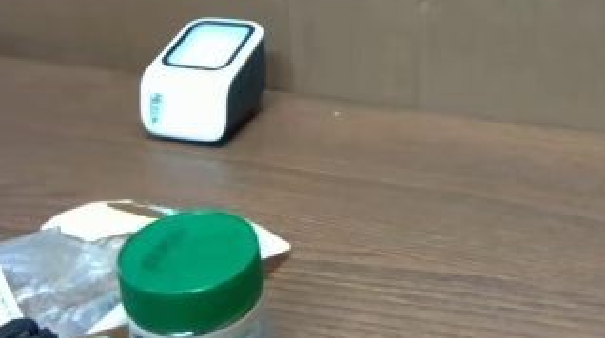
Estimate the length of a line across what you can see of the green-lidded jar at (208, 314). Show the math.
Physical span ≈ 6.0 cm
Endpoints: (130, 327), (263, 306)
Apparent span = √((263 − 130)² + (327 − 306)²) = 135 px
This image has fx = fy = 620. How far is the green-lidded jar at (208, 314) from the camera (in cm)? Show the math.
Depth = focal length × physical span / apparent span = 620 × 6.0 / 135 = 27.6 cm
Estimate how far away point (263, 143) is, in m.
0.58
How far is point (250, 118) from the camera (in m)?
0.64
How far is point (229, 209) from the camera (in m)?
0.48
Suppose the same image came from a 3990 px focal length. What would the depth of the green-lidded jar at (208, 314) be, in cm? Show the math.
Depth = focal length × physical span / apparent span = 3990 × 6.0 / 135 = 177.3 cm
